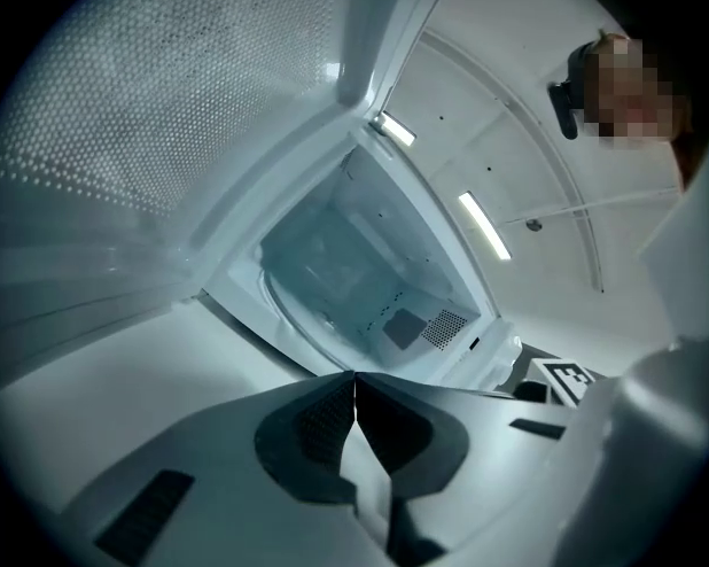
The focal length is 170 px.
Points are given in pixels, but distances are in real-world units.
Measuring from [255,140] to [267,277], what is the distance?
171 millimetres

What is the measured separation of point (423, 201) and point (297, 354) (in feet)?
0.684

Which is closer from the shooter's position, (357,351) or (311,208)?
(357,351)

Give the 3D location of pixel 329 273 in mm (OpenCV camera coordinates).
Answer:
(-60, -24, 414)

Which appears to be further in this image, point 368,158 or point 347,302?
point 347,302

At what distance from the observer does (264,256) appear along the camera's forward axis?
239mm

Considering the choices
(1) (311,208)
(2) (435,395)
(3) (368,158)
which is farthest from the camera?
(1) (311,208)

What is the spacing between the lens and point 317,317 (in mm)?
261

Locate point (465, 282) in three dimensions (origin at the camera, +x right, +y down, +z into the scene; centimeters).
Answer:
(14.5, -0.1, 20.5)

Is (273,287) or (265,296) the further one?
(273,287)

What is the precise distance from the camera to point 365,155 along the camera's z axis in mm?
152

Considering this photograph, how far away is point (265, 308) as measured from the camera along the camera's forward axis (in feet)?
0.497

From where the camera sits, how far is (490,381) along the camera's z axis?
217 millimetres

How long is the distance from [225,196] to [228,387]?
13.5 centimetres

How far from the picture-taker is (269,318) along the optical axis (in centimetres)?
15.3

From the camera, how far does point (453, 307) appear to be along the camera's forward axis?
27.9 cm

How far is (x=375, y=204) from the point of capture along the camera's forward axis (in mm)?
257

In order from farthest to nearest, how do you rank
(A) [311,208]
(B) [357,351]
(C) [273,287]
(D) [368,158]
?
(A) [311,208] → (B) [357,351] → (C) [273,287] → (D) [368,158]

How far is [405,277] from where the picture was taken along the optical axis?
41.3 cm

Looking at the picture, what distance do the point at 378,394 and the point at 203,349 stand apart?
0.455ft

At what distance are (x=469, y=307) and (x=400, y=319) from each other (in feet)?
0.512

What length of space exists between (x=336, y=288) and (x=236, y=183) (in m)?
0.351

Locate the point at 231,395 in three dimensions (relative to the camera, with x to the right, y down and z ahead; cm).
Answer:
(-9.3, 8.4, 9.9)
